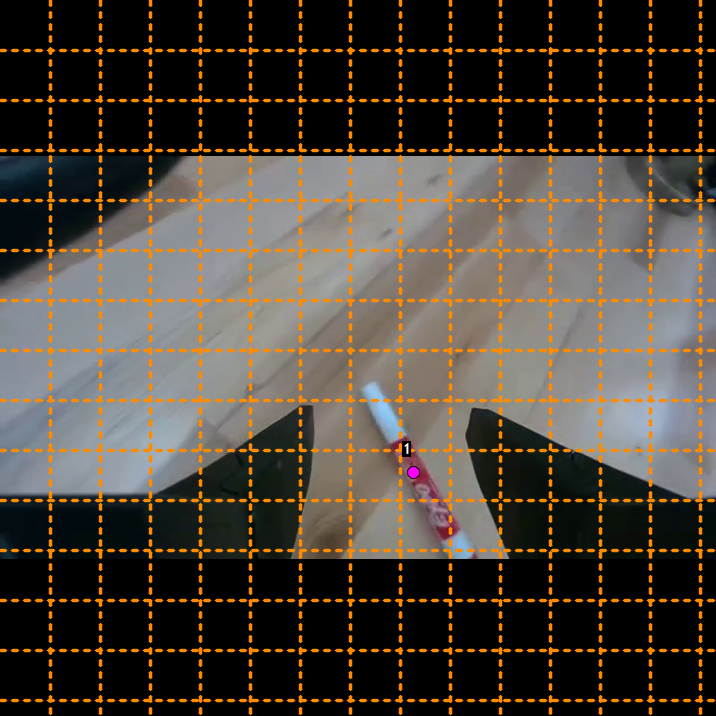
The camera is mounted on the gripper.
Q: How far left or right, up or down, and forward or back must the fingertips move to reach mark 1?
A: 0.6 inches right; 2.1 inches down; 1.9 inches forward
